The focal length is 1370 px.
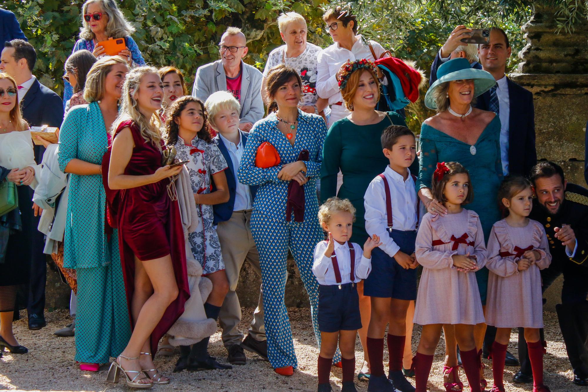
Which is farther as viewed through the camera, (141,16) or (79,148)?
(141,16)

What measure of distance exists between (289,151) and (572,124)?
3211 mm

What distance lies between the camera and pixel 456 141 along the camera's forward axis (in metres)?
8.51

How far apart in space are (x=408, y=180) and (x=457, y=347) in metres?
1.60

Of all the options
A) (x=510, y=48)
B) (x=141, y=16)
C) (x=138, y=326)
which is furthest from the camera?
(x=141, y=16)

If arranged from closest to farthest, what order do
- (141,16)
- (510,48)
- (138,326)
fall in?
(138,326) < (510,48) < (141,16)

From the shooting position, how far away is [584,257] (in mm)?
8641

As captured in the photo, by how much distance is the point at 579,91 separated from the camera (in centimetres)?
1121

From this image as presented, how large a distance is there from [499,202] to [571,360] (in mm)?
1233

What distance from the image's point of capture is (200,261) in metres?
9.24

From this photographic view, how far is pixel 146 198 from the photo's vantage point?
845 cm

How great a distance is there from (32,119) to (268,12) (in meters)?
5.49

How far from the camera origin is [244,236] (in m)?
9.77

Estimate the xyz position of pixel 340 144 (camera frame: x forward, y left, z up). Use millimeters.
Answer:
(8867, -300, 334)

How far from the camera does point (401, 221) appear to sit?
27.5ft

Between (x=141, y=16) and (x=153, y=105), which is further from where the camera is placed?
(x=141, y=16)

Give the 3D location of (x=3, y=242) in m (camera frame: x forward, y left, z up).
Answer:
(9.90, 2.10, -0.34)

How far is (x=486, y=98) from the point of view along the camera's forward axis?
968cm

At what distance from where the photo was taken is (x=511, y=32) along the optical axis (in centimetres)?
1468

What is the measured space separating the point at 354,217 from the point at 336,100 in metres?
2.99

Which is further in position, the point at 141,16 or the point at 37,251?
the point at 141,16

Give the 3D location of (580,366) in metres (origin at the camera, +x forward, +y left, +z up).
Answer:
(8.88, -1.86, -1.11)

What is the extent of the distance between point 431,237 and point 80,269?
2.54 m
